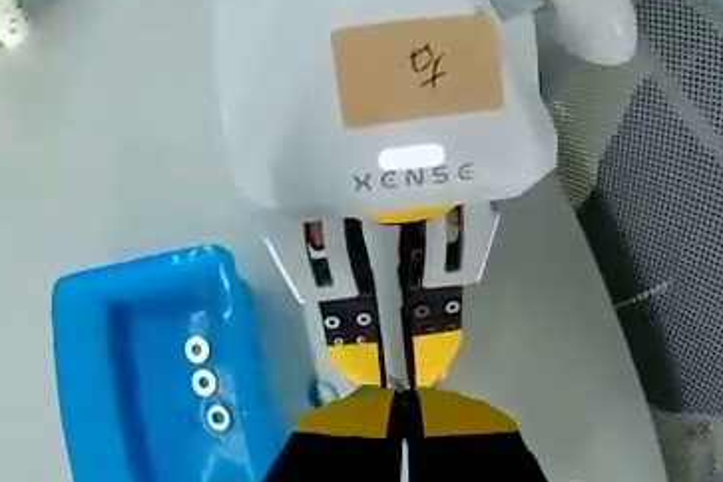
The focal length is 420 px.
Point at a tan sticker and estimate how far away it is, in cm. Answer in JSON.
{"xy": [423, 68], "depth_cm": 6.2}
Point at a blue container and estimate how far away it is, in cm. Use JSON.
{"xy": [170, 423], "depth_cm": 19.6}
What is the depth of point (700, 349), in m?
0.210
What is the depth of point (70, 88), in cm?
30.2
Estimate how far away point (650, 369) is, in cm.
24.2
